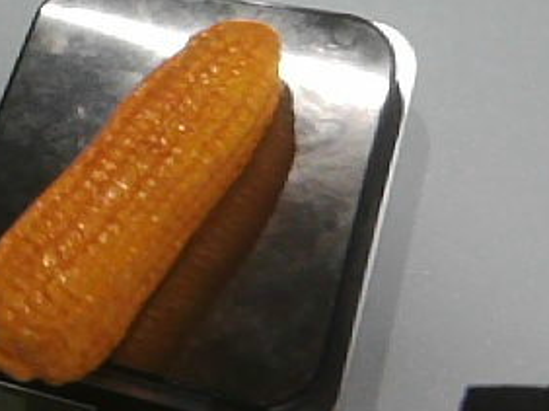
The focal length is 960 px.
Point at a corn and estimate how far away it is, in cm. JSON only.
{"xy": [63, 285], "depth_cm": 27.4}
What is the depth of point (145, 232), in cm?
28.0
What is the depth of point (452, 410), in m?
0.311
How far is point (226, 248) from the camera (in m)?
0.309
